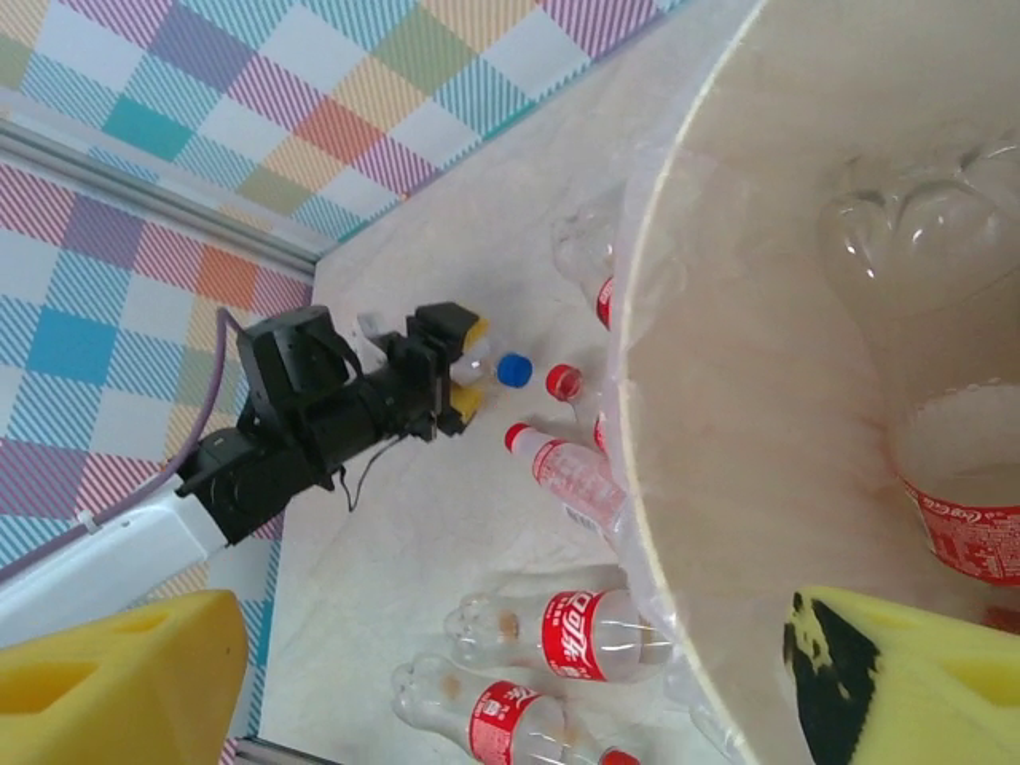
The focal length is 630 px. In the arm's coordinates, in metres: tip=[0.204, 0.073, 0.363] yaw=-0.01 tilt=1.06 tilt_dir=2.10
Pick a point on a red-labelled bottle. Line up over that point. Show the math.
Red-labelled bottle: pixel (957, 510)
Where the gripper would land: (740, 625)
Offset right in the picture ~ 0.034 m
Offset up in the picture ~ 0.039 m
Picture right, in the arm's axes = (cos(yaw), sin(yaw)) = (cos(-0.01), sin(-0.01)) = (1.000, -0.010)
Picture up, in the arm's axes = (-sin(yaw), cos(yaw)) = (0.010, 1.000)
Move = offset right * picture right + offset up * picture up = 0.034 * (1.000, -0.010) + 0.039 * (0.010, 1.000) = (0.034, 0.039) m
Goal = tip + move = (0.204, 0.073) + (0.034, 0.039) = (0.238, 0.112) m
Length of the move = sqrt(0.034**2 + 0.039**2) = 0.052 m
Lined up to begin with (within 0.02 m)? 0.052 >= 0.02, so no
